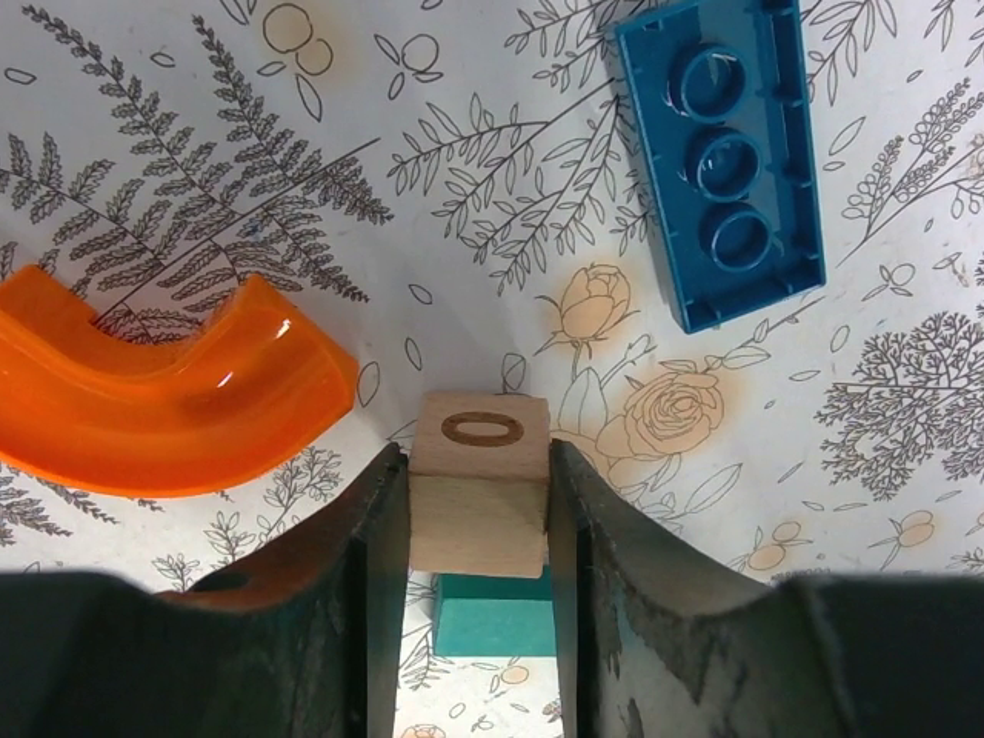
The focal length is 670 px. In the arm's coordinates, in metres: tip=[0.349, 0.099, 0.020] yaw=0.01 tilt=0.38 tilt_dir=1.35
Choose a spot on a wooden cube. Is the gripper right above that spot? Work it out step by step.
Wooden cube: at (478, 460)
Where the gripper would land: (479, 458)
Error right in the image ≈ -0.001 m
Error up in the image ≈ 0.005 m
Image right, in the arm's axes = (cos(yaw), sin(yaw)) = (cos(0.01), sin(0.01)) = (1.000, 0.010)
Image up, in the arm's axes = (-sin(yaw), cos(yaw)) = (-0.010, 1.000)
Move = error right · image right + error up · image up = -0.001 · (1.000, 0.010) + 0.005 · (-0.010, 1.000) = (-0.001, 0.005) m
Goal = tip + move = (0.349, 0.099) + (-0.001, 0.005) = (0.348, 0.104) m
Length of the move = √((-0.001)² + 0.005²) = 0.005 m
Lined up (within 0.02 m)? 0.005 < 0.02, so yes
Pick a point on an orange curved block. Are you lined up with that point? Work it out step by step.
Orange curved block: at (125, 418)
Where the gripper would land: (479, 458)
Error right in the image ≈ -0.076 m
Error up in the image ≈ 0.012 m
Image right, in the arm's axes = (cos(yaw), sin(yaw)) = (cos(0.01), sin(0.01)) = (1.000, 0.010)
Image up, in the arm's axes = (-sin(yaw), cos(yaw)) = (-0.010, 1.000)
Move = error right · image right + error up · image up = -0.076 · (1.000, 0.010) + 0.012 · (-0.010, 1.000) = (-0.076, 0.011) m
Goal = tip + move = (0.349, 0.099) + (-0.076, 0.011) = (0.273, 0.110) m
Length of the move = √((-0.076)² + 0.011²) = 0.077 m
Lined up (within 0.02 m)? 0.077 ≥ 0.02, so no
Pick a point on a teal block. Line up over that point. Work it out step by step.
Teal block: at (492, 608)
Where the gripper would land: (479, 458)
Error right in the image ≈ 0.003 m
Error up in the image ≈ -0.057 m
Image right, in the arm's axes = (cos(yaw), sin(yaw)) = (cos(0.01), sin(0.01)) = (1.000, 0.010)
Image up, in the arm's axes = (-sin(yaw), cos(yaw)) = (-0.010, 1.000)
Move = error right · image right + error up · image up = 0.003 · (1.000, 0.010) + (-0.057) · (-0.010, 1.000) = (0.004, -0.057) m
Goal = tip + move = (0.349, 0.099) + (0.004, -0.057) = (0.353, 0.042) m
Length of the move = √(0.004² + (-0.057)²) = 0.057 m
Lined up before the move (within 0.02 m)? 0.057 ≥ 0.02, so no
